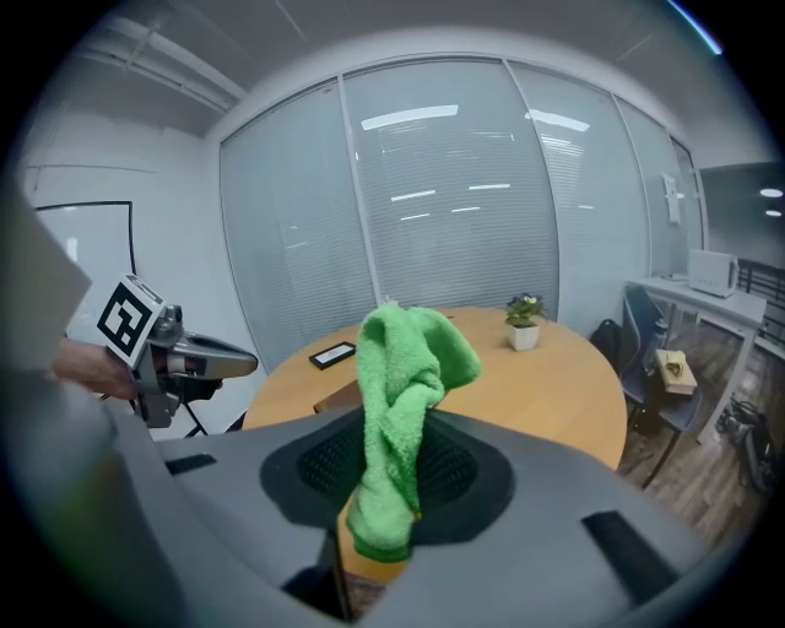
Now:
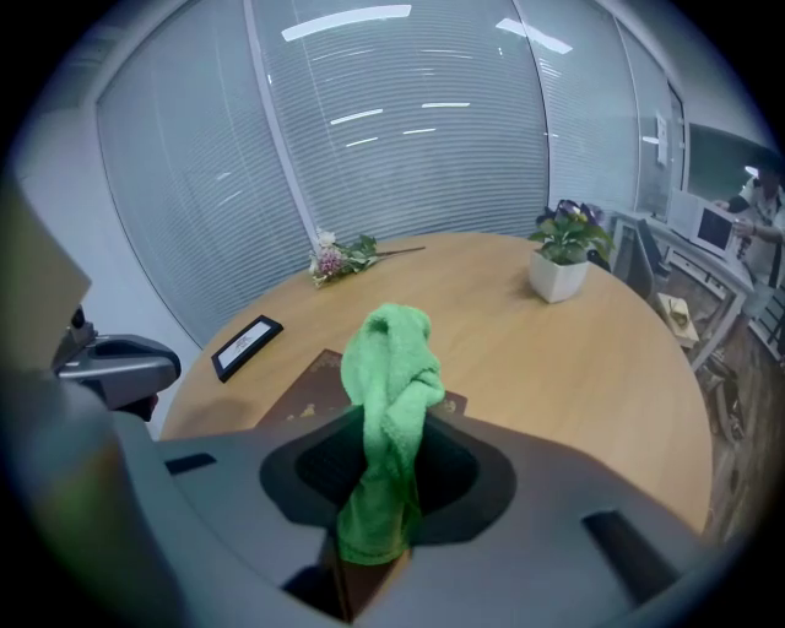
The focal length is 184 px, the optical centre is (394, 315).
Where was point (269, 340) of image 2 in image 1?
[353, 353]
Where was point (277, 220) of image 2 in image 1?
[356, 280]
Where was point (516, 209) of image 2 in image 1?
[532, 287]
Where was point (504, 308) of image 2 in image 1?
[488, 350]
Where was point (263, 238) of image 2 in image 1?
[343, 290]
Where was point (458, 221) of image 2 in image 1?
[483, 297]
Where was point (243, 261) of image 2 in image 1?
[324, 303]
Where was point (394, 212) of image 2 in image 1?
[437, 288]
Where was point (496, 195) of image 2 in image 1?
[514, 277]
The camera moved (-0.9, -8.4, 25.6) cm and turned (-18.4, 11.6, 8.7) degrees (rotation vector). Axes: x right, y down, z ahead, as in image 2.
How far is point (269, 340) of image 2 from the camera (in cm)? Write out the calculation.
Match in image 1: (353, 353)
Lens distortion: too large to triangulate
Estimated depth ≈ 31.5 cm
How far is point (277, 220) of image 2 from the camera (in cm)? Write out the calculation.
Match in image 1: (356, 280)
Lens distortion: too large to triangulate
Estimated depth ≈ 60.2 cm
